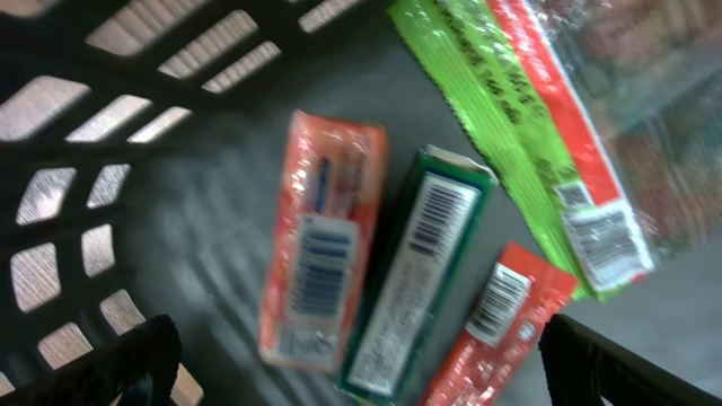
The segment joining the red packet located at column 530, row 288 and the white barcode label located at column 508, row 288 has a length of 0.4 inches.
